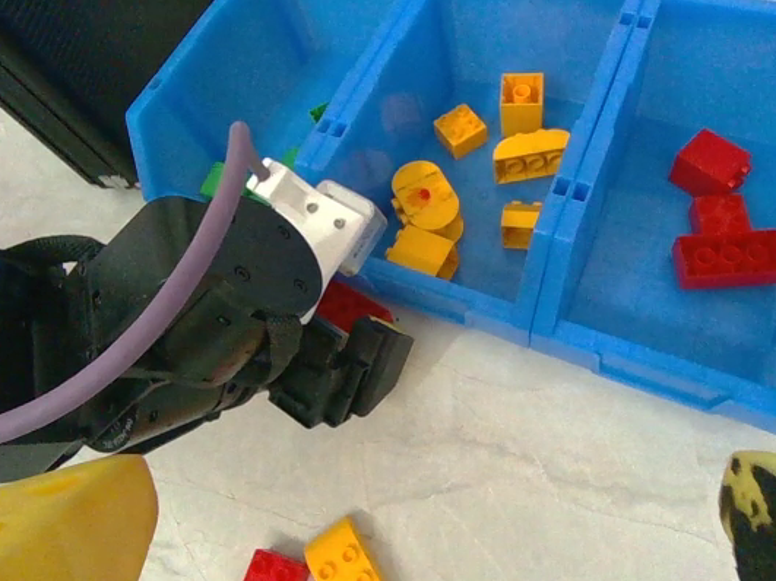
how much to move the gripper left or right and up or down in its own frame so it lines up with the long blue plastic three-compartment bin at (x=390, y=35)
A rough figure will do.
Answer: Left by 3 cm and up by 4 cm.
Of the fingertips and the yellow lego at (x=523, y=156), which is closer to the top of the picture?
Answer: The yellow lego at (x=523, y=156).
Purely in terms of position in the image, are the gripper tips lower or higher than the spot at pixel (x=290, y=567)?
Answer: Higher.
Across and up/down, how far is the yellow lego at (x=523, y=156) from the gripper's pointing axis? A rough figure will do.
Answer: Right by 7 cm and down by 4 cm.
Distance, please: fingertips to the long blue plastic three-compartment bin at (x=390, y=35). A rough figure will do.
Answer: Roughly 35 cm.
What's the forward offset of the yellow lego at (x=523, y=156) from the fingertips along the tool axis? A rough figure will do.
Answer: Roughly 36 cm.
